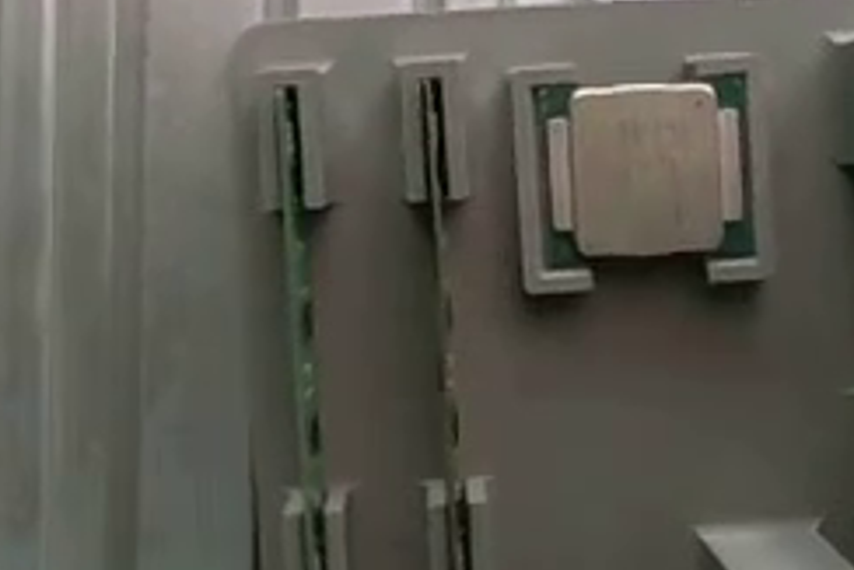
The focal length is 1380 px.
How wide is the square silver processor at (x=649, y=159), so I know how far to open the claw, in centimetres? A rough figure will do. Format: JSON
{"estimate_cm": 4}

